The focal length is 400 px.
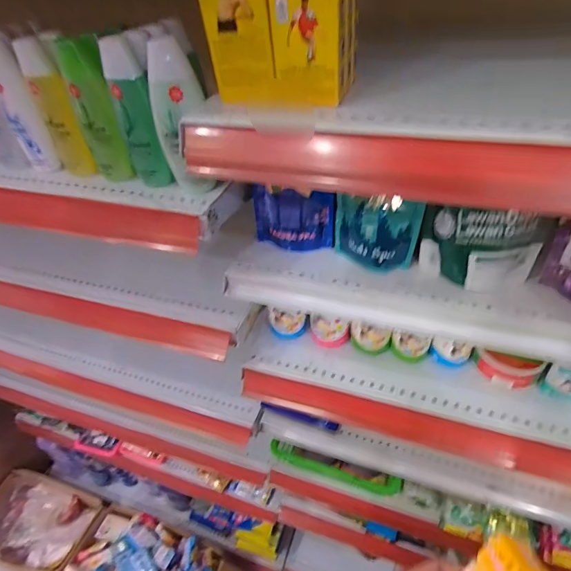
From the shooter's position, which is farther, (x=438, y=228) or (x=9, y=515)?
(x=9, y=515)

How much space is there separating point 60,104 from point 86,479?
136.1 cm

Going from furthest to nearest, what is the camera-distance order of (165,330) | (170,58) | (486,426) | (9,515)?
1. (9,515)
2. (165,330)
3. (486,426)
4. (170,58)

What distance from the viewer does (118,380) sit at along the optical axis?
125.8 centimetres

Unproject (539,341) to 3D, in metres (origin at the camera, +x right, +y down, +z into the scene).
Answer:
(0.234, 0.052, 0.365)

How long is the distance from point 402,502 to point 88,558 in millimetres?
964

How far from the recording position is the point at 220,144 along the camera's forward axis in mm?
355

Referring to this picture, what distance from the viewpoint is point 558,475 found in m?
0.46

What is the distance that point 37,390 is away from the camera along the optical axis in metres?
1.19

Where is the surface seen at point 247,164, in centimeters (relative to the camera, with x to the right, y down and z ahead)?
(-3.7, -11.7, 38.2)

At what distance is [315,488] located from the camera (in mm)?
812

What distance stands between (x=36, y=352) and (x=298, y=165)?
110.1 centimetres

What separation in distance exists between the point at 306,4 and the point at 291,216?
8.11 inches

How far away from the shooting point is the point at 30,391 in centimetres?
118.4

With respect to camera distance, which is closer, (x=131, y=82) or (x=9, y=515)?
(x=131, y=82)

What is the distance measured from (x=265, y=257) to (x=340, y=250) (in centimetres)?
8.7

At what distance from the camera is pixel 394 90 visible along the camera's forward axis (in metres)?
0.38

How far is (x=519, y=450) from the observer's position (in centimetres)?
45.7

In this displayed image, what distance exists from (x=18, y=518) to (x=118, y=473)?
13.90 inches

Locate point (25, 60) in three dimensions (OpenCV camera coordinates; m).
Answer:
(-0.245, -0.213, 0.375)

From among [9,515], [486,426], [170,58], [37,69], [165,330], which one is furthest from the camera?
[9,515]

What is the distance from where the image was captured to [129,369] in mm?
1231

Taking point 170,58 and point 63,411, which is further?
point 63,411
